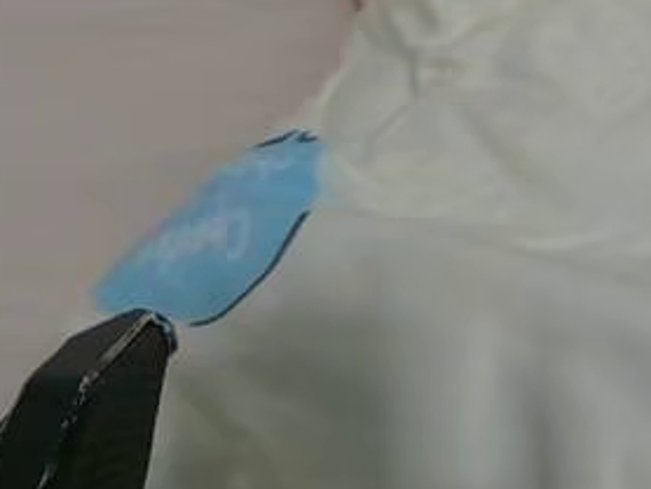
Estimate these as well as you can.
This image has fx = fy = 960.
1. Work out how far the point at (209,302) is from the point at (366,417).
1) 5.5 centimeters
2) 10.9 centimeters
1) 5.5 centimeters
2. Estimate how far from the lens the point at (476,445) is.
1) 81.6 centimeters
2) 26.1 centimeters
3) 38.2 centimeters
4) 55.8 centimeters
2) 26.1 centimeters
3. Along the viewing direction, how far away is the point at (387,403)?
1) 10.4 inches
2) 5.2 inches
1) 10.4 inches
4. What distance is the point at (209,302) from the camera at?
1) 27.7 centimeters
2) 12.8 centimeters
1) 27.7 centimeters
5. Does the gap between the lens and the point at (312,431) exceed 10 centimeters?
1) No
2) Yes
2) Yes
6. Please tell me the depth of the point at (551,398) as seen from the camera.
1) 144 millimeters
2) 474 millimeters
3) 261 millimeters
3) 261 millimeters
